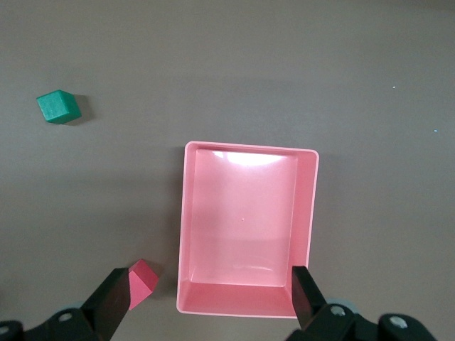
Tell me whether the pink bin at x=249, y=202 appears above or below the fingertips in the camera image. above
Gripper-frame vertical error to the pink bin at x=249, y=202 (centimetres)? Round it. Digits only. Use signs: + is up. -6
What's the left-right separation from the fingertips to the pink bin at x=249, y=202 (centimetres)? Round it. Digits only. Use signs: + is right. +6
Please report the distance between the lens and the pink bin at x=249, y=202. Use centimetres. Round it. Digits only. 59
